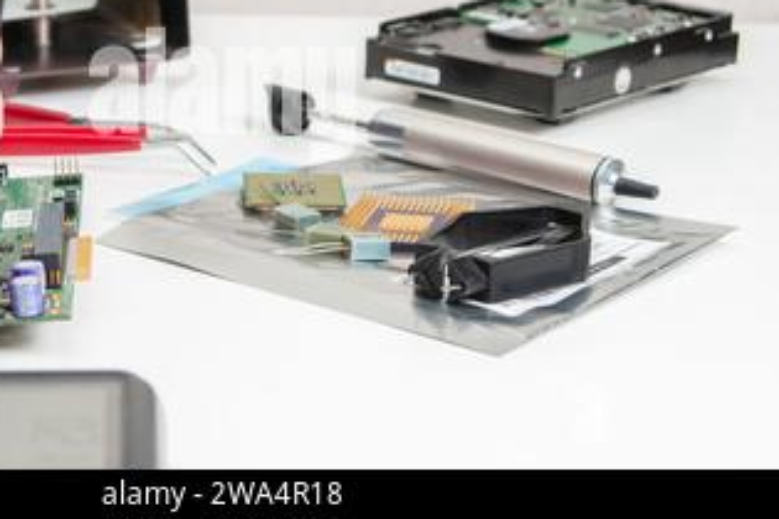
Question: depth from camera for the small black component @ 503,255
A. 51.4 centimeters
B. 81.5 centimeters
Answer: B.

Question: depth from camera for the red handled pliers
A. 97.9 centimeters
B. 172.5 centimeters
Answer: A.

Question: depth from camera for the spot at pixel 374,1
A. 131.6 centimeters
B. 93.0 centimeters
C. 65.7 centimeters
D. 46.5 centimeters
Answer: A.

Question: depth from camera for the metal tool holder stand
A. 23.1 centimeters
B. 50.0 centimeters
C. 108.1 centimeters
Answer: C.

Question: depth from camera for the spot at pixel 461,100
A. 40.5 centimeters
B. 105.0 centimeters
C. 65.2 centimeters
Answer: B.

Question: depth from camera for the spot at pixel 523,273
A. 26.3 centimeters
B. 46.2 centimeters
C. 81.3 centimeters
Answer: C.

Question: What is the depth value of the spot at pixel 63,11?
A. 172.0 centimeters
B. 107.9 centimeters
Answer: B.

